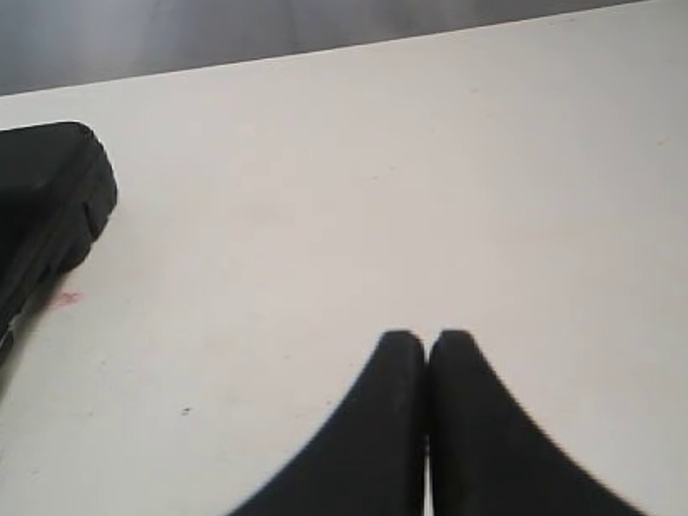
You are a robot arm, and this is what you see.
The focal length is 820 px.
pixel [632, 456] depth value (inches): 12.5
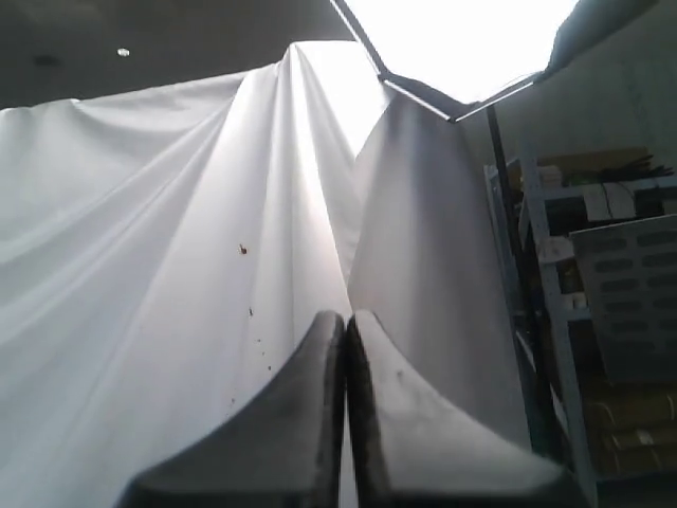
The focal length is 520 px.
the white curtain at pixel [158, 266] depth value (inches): 37.1
